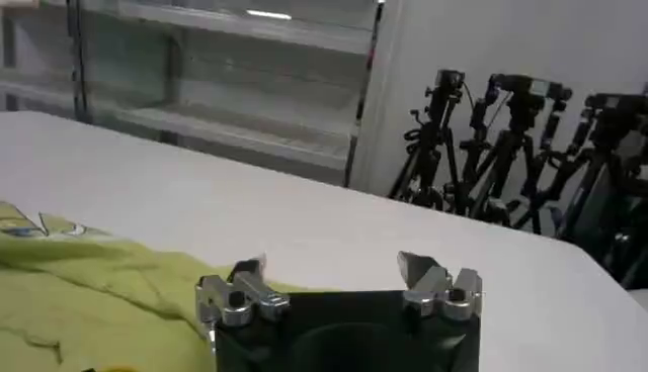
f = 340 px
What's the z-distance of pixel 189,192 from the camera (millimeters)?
The camera is 514 mm from pixel 189,192.
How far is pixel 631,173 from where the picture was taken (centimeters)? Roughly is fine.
Approximately 99 cm.
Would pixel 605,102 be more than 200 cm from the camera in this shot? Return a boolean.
False
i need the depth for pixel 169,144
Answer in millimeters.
Close to 1625 mm.
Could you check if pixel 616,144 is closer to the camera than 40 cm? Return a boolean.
False
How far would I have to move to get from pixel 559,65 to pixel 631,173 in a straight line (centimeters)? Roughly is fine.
Best guess: 63 cm.
